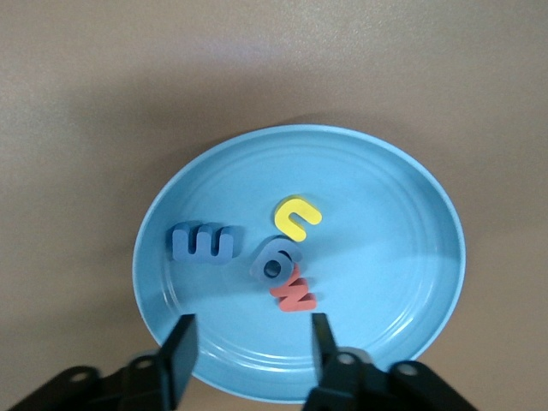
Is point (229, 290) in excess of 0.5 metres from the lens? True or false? False
